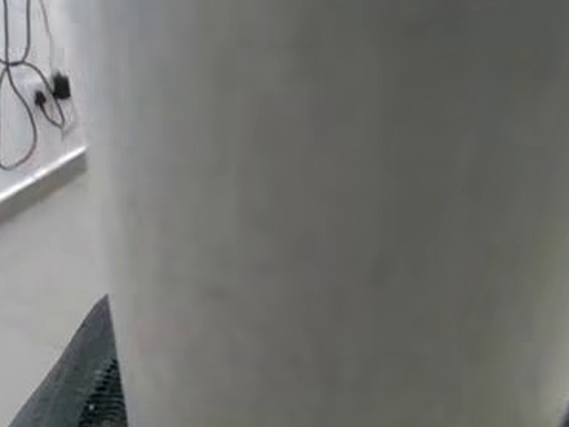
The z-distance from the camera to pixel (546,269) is five centimetres.
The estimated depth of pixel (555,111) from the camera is five centimetres.
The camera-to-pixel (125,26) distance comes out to five centimetres.
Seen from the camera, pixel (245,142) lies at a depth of five centimetres.
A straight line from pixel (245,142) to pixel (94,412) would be three centimetres long.
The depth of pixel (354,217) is five centimetres.
